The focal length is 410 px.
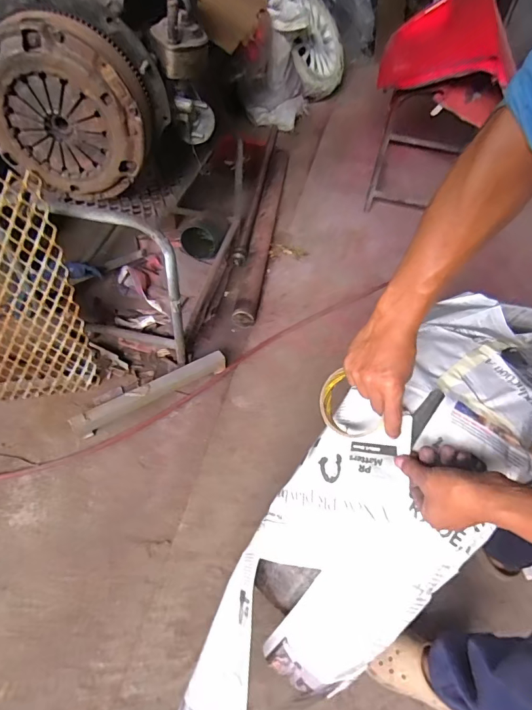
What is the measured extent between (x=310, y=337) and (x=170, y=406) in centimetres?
53.8

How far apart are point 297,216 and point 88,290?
996 mm

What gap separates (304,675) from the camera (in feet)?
1.730

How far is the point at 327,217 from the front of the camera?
6.368 feet

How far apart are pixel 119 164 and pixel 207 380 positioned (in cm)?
66.3

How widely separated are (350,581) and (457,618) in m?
0.617

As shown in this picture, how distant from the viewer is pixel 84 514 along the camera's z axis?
1.011 m

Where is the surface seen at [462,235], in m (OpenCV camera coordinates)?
(0.180, -0.109, 0.381)

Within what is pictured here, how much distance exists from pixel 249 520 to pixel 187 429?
30.8 cm

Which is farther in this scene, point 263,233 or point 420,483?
point 263,233

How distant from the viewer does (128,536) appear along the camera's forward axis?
0.982 m

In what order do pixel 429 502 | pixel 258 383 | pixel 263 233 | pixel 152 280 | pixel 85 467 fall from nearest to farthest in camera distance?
1. pixel 429 502
2. pixel 85 467
3. pixel 258 383
4. pixel 152 280
5. pixel 263 233

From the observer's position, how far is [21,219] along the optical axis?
84.9 centimetres

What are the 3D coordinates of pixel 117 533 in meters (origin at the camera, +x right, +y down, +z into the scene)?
(-0.357, 0.429, 0.988)

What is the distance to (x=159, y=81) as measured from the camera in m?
0.752

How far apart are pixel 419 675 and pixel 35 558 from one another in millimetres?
846

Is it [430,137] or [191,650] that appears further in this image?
[430,137]

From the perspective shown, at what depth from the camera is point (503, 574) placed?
0.961 metres

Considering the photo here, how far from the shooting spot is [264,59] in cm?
207.3

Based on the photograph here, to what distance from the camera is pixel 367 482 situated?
493 millimetres

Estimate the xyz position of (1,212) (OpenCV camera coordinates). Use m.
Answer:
(-0.538, -0.291, 0.829)

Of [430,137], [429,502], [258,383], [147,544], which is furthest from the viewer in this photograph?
[430,137]

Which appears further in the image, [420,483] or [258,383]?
[258,383]
